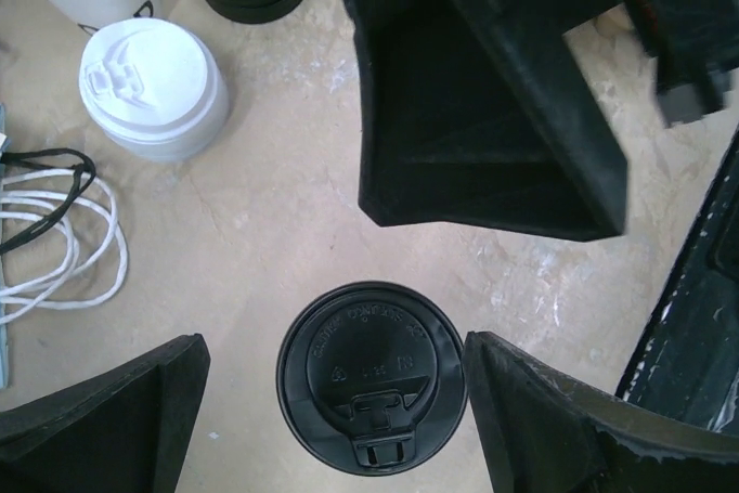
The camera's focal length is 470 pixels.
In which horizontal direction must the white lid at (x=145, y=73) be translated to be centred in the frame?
Right.

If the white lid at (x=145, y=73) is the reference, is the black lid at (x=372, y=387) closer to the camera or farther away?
Closer.

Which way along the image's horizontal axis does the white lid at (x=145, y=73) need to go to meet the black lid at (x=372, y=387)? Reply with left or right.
Right.

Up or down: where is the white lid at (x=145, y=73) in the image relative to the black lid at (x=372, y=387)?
Up.

